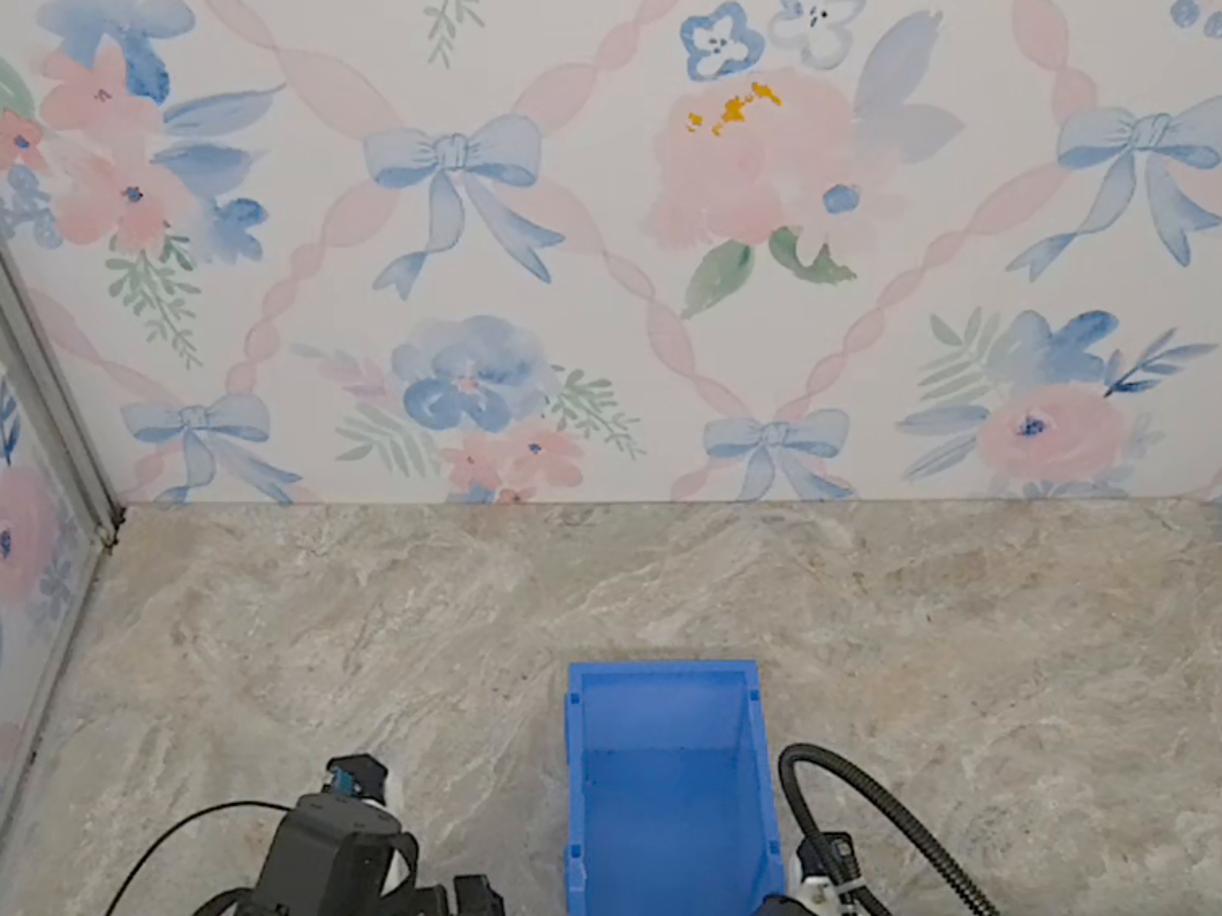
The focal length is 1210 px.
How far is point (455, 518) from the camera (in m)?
1.223
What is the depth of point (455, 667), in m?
1.103
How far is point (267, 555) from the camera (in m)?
1.192
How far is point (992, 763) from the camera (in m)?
1.047
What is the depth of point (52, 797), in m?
1.031
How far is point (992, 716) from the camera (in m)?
1.070
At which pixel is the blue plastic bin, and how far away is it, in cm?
(669, 767), 103.1 cm
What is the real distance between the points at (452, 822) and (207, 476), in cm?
48.2
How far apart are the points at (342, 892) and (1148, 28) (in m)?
0.837
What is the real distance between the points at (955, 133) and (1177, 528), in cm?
48.6
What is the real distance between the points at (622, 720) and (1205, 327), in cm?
63.5
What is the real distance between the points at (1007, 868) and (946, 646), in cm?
23.2
